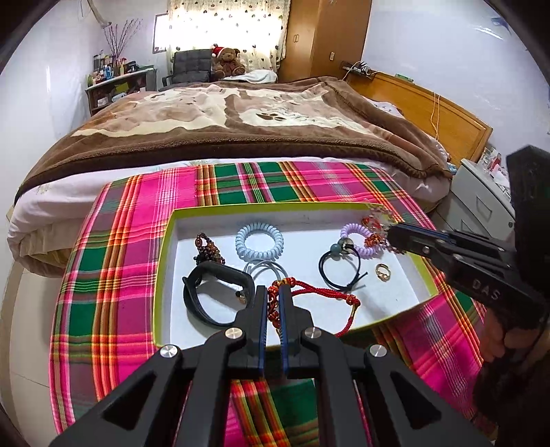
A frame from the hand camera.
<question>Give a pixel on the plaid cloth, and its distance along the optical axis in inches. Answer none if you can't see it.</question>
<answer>110,261, 7.5 in</answer>
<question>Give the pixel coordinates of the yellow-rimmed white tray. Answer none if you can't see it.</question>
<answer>165,261</answer>
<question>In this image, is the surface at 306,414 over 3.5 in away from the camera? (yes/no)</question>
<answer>Yes.</answer>
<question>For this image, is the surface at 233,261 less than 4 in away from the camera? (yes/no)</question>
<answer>No.</answer>
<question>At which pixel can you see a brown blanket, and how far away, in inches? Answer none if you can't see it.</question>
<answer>241,124, 24.0 in</answer>
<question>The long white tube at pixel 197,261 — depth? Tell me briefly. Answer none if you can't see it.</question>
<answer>none</answer>
